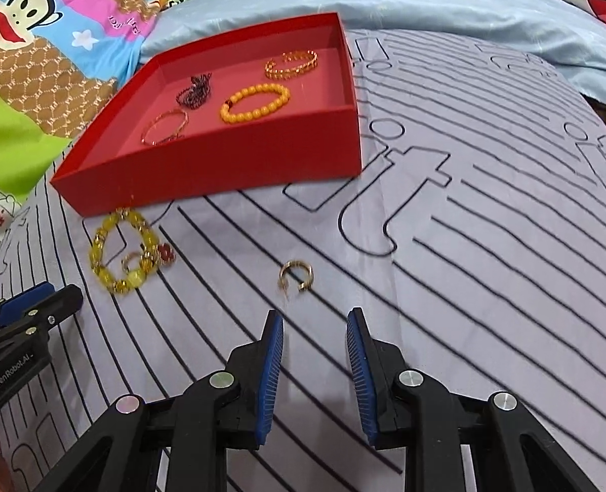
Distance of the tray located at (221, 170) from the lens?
~18.5 centimeters
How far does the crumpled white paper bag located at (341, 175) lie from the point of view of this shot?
no crumpled white paper bag in view
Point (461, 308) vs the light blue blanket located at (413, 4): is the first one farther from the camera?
no
